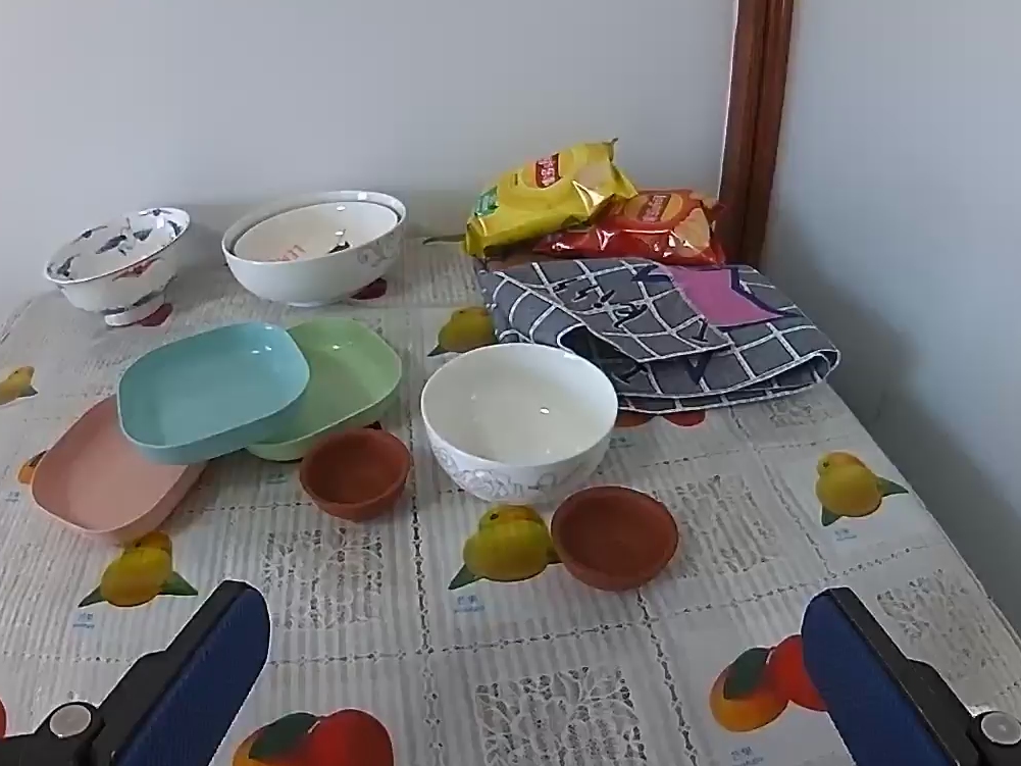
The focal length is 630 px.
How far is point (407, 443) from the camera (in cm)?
44.5
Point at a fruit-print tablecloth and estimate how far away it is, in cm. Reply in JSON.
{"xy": [525, 734], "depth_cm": 28.1}
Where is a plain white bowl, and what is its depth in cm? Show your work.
Location: (518, 418)
Edges: (421, 417), (612, 430)
Apparent size = sqrt((612 - 421)^2 + (430 - 417)^2) = 191 px
Physical size ≈ 11.8 cm
Distance = focal length * physical size / apparent size = 630 * 11.8 / 191 = 38.9 cm
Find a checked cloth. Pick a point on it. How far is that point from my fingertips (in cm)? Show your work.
Where the fingertips would meet: at (542, 583), depth ≈ 12.9 cm
Checked cloth: at (656, 326), depth ≈ 52.1 cm
Forward = object depth - fingertip depth = 52.1 - 12.9 = 39.2 cm
Right of the fingertips ≈ 9.9 cm
Down from the fingertips ≈ -10.7 cm
Distance = sqrt(forward^2 + right^2 + down^2) = sqrt(39.2^2 + 9.9^2 + (-10.7)^2) = 41.8 cm
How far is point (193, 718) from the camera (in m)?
0.075
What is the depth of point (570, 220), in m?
0.614
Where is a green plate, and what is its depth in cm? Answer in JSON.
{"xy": [351, 367], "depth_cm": 51.1}
